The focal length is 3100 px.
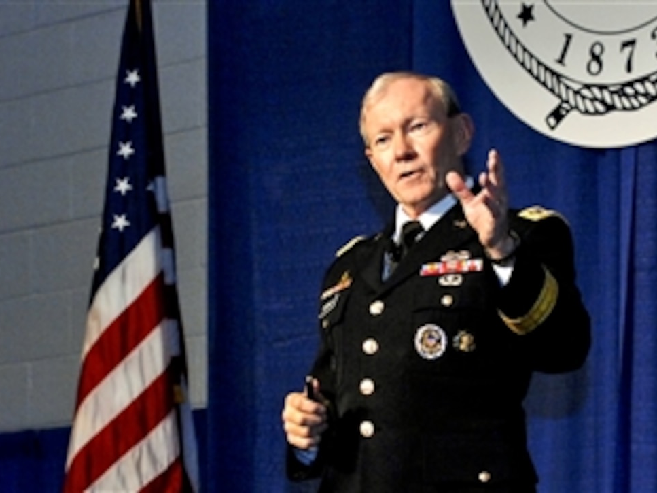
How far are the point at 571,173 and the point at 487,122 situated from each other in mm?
292

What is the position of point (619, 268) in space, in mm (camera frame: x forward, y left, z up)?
(5745, -541, -40)

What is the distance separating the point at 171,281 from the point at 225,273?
0.17 meters

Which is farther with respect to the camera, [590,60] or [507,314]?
[590,60]

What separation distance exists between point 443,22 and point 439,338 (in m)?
1.96

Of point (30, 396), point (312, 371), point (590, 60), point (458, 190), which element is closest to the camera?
point (458, 190)

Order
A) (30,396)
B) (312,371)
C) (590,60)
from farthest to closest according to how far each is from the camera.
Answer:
(30,396) > (590,60) > (312,371)

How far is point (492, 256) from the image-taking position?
416 cm

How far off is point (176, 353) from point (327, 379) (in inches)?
77.3

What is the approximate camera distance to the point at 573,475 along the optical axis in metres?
5.77

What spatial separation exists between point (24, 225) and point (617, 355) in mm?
2857

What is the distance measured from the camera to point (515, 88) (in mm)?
6007

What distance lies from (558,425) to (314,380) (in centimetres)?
143

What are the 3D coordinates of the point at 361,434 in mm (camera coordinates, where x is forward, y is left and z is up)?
(4484, -48, -273)

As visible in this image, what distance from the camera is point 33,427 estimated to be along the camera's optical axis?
26.1 feet

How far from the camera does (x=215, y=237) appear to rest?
6.79 metres

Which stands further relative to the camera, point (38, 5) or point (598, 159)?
point (38, 5)

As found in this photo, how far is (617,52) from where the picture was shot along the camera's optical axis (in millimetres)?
5839

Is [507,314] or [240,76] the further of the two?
[240,76]

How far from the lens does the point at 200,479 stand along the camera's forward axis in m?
6.82

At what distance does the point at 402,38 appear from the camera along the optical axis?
21.6 ft

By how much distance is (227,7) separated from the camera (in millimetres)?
6985

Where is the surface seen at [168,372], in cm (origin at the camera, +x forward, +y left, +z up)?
(669, 34, -27)
